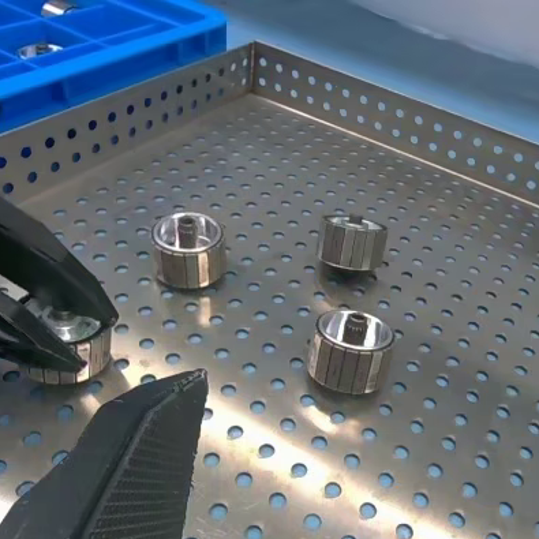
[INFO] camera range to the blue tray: 0.38 m
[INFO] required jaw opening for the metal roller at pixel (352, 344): 0.04 m
